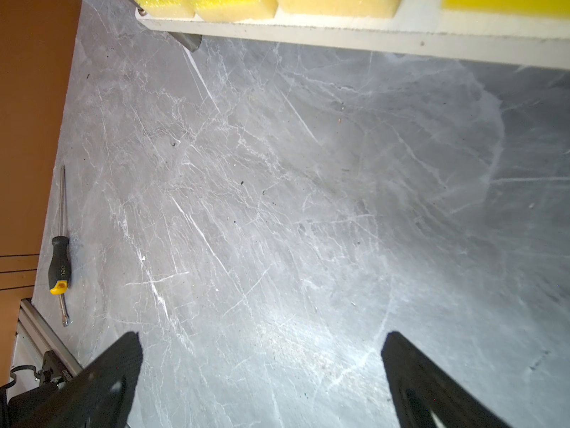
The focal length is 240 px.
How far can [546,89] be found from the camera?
145 millimetres

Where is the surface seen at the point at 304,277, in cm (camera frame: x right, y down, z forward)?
(1.5, 4.9, 20.3)

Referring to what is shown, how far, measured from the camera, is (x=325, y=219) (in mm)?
198

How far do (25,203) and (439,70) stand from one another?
754mm

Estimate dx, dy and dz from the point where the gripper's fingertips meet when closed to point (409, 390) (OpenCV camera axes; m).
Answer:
(0.051, 0.007, -0.009)

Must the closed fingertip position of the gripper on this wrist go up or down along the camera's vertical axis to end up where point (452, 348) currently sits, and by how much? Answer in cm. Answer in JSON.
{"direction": "down", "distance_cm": 2.8}

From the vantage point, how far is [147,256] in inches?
12.03

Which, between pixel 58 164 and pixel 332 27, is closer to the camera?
pixel 332 27

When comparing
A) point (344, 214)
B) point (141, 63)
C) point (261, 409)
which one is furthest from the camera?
point (141, 63)

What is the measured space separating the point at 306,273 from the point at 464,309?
0.334 feet

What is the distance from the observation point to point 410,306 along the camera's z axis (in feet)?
0.549

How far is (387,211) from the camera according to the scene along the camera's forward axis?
17.8cm

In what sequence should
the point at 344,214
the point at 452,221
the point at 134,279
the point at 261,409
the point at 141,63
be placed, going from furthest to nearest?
1. the point at 141,63
2. the point at 134,279
3. the point at 261,409
4. the point at 344,214
5. the point at 452,221

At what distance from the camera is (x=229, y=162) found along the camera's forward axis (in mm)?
250

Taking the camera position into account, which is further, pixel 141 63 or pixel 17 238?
pixel 17 238

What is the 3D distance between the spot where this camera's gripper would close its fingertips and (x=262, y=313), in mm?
129

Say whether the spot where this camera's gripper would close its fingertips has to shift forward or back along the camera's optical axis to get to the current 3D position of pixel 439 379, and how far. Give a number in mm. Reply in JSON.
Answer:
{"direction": "back", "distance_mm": 22}

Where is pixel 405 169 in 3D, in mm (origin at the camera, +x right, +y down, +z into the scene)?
(83, -29, 174)

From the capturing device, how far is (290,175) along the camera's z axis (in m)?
0.216

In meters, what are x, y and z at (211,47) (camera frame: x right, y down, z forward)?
(-0.089, -0.187, 0.277)

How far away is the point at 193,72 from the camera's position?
0.952 feet

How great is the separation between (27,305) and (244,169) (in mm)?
653

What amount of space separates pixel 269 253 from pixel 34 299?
62.6 centimetres

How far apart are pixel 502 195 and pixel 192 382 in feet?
0.997

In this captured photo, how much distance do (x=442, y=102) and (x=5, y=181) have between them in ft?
2.469

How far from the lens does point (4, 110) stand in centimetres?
44.0

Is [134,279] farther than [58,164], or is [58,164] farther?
[58,164]
